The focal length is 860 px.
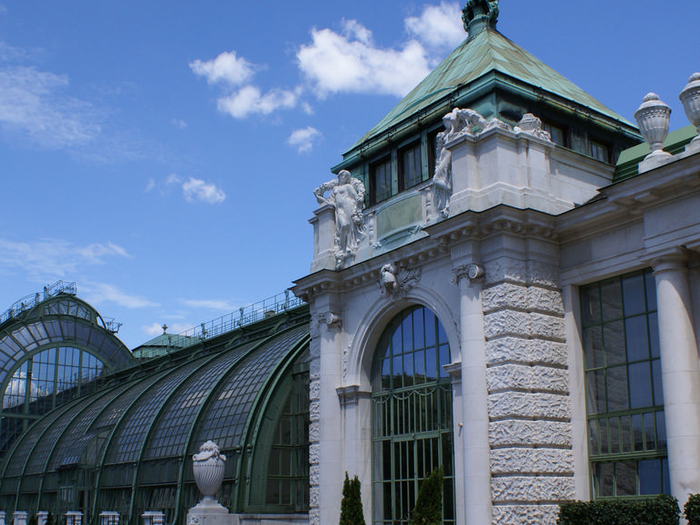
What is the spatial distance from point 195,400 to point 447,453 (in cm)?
1505

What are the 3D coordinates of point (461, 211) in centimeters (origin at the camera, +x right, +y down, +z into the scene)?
(285, -131, 2216)

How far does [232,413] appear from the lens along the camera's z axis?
3158 cm

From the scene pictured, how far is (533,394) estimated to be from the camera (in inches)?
806

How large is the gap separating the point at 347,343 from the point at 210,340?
19.2 m

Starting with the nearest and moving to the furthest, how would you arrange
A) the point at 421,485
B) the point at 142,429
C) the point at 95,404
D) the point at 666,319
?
the point at 666,319
the point at 421,485
the point at 142,429
the point at 95,404

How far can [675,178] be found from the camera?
18.2 m

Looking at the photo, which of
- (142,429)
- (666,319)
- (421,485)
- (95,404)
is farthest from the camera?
(95,404)

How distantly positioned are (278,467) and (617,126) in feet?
51.7

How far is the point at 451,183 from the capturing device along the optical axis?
918 inches

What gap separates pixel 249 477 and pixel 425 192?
11702 mm

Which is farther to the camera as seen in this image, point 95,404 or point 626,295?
point 95,404

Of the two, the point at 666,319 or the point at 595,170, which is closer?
the point at 666,319

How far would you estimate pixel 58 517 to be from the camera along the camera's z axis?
41746 mm

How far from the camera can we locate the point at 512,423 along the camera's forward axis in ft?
65.8

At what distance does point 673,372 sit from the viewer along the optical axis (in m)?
17.9

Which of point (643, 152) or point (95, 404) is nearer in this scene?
point (643, 152)

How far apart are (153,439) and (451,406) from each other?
1713cm

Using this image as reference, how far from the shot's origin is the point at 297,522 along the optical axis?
28.7 metres

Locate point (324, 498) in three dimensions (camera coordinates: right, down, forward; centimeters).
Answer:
(-76, 698, 2526)

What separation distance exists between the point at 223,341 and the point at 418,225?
21.2 metres

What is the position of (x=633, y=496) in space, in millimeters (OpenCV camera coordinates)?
(6334, 5218, 19157)

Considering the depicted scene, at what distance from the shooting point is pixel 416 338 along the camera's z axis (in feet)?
80.0
